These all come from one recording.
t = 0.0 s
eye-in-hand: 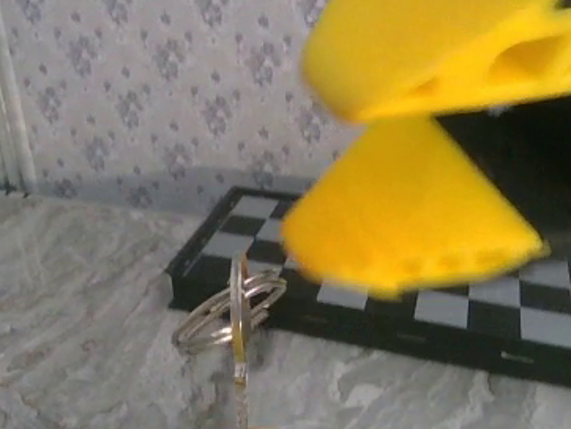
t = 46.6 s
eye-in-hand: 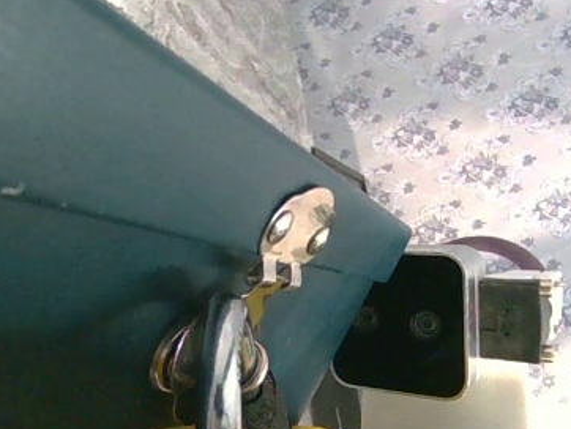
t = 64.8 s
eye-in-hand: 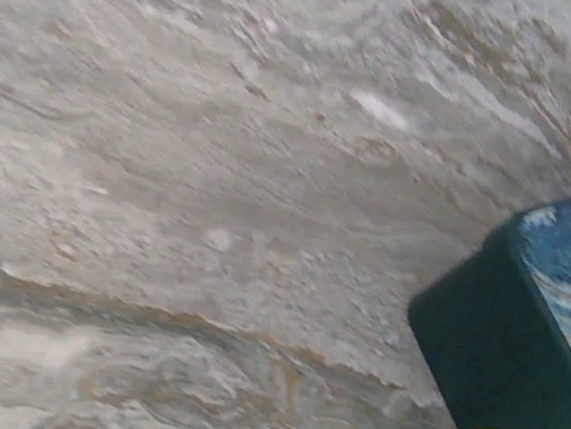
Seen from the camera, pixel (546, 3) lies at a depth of 39.9 centimetres.
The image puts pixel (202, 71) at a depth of 29.6 centimetres.
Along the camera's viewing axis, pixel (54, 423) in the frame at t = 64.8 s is 20.5 centimetres out.
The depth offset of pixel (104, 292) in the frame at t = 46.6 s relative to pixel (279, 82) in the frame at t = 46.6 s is -53.6 centimetres.
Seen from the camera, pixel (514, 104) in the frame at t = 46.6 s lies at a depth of 70.4 centimetres.
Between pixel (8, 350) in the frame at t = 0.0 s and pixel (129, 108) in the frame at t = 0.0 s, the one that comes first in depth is pixel (8, 350) in the frame at t = 0.0 s.
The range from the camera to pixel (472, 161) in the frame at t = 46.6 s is 71.5 centimetres.
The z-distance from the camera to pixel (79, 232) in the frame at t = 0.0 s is 68.8 centimetres.
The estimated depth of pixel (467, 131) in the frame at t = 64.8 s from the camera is 32.7 centimetres.
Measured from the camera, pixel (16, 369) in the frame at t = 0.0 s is 49.1 centimetres away.
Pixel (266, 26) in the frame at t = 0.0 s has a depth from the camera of 68.4 centimetres.
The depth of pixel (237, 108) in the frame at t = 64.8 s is 29.1 centimetres.
